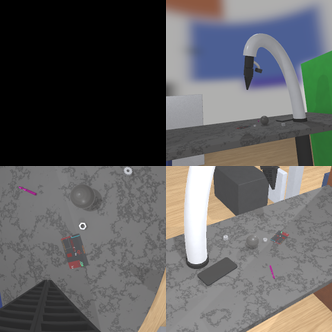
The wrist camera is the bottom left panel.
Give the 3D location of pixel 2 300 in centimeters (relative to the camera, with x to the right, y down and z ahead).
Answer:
(-33.5, 22.3, 47.0)

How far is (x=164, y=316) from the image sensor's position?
1254 millimetres

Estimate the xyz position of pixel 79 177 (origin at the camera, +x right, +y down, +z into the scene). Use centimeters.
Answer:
(-0.1, -17.7, 30.4)

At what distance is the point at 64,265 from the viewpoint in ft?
1.199

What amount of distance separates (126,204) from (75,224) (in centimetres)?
13.6

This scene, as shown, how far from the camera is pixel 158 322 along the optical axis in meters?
1.285

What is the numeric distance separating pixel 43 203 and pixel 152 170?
299 mm

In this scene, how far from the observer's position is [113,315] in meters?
0.366

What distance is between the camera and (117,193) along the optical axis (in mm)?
295

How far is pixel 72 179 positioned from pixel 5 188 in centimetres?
22.8

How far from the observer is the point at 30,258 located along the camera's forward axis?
1.269 ft

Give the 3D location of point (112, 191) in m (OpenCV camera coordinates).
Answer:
(0.074, -0.135, 0.296)

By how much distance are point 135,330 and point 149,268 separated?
214mm

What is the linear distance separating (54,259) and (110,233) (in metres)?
0.169

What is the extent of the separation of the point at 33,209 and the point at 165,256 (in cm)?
37.5

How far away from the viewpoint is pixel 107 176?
0.289m

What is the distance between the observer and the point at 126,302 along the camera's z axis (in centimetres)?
34.8

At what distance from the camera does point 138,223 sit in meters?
0.300
